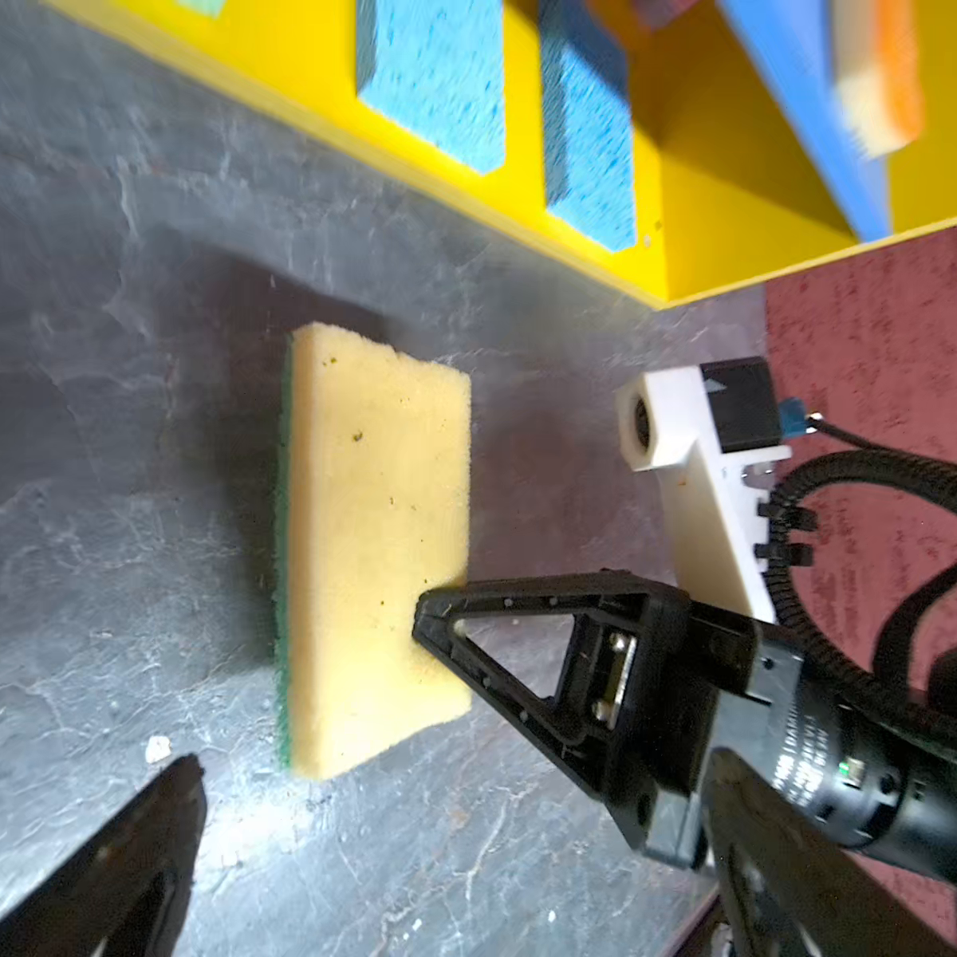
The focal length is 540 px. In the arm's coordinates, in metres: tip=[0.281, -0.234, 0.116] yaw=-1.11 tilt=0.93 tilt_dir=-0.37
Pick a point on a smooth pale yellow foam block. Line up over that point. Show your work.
Smooth pale yellow foam block: at (376, 543)
Spot straight below the gripper: (204, 677)
Gap right in the picture ~ 0.031 m
Gap up in the picture ~ 0.039 m
Picture right, in the arm's axes = (cos(yaw), sin(yaw)) = (cos(-1.11), sin(-1.11)) = (0.445, -0.896)
Picture up, in the arm's axes = (-sin(yaw), cos(yaw)) = (0.896, 0.445)
Move = gap right * picture right + gap up * picture up = 0.031 * (0.445, -0.896) + 0.039 * (0.896, 0.445) = (0.049, -0.010) m
Target = tip + move = (0.281, -0.234) + (0.049, -0.010) = (0.330, -0.244) m
Distance to move = sqrt(0.049**2 + (-0.010)**2) = 0.050 m
Lined up already (within 0.02 m)? 0.050 >= 0.02, so no
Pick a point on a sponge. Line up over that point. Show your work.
Sponge: at (430, 45)
Spot straight below the gripper: (204, 677)
Gap right in the picture ~ 0.070 m
Gap up in the picture ~ 0.231 m
Picture right, in the arm's axes = (cos(yaw), sin(yaw)) = (cos(-1.11), sin(-1.11)) = (0.445, -0.896)
Picture up, in the arm's axes = (-sin(yaw), cos(yaw)) = (0.896, 0.445)
Move = gap right * picture right + gap up * picture up = 0.070 * (0.445, -0.896) + 0.231 * (0.896, 0.445) = (0.238, 0.040) m
Target = tip + move = (0.281, -0.234) + (0.238, 0.040) = (0.519, -0.194) m
Distance to move = sqrt(0.238**2 + 0.040**2) = 0.241 m
Lined up already (within 0.02 m)? 0.241 >= 0.02, so no
